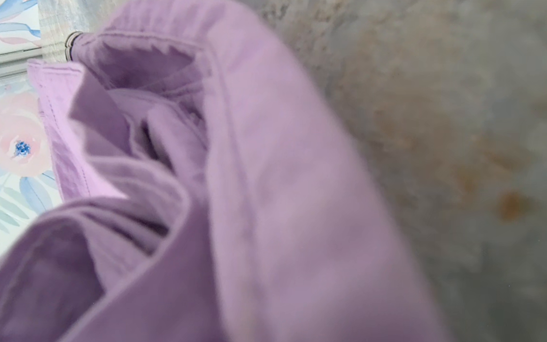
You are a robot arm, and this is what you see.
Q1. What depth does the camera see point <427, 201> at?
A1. 6.6 cm

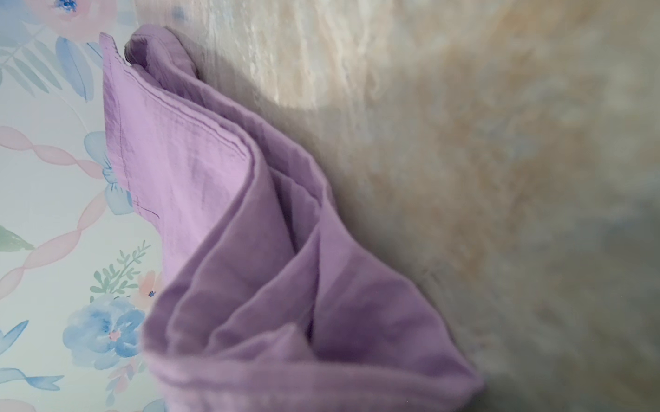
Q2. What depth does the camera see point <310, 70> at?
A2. 8.7 cm

